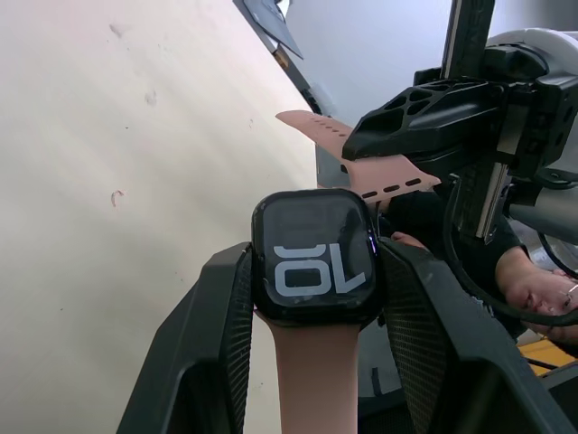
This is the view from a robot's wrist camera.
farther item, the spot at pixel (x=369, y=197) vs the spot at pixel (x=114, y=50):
the spot at pixel (x=114, y=50)
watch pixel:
(x=314, y=268)
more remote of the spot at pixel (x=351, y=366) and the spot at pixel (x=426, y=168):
the spot at pixel (x=426, y=168)
